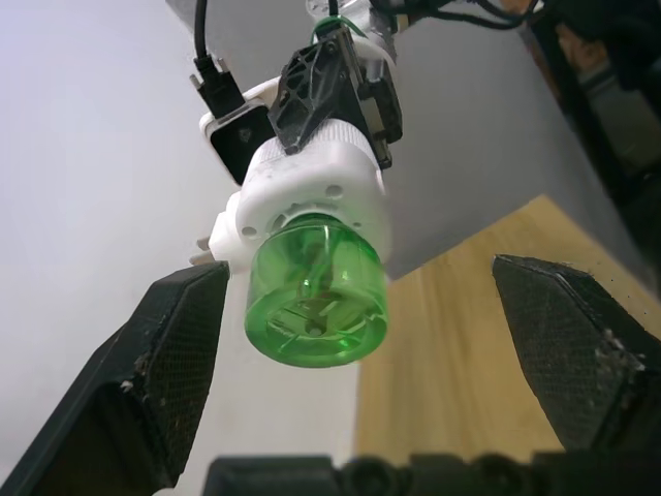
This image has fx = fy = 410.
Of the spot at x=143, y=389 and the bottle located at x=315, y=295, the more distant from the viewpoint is the bottle located at x=315, y=295.
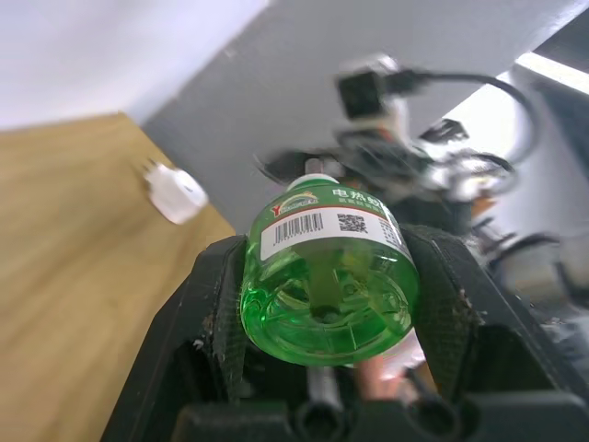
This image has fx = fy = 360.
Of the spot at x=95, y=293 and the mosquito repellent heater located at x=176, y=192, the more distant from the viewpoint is the mosquito repellent heater located at x=176, y=192.
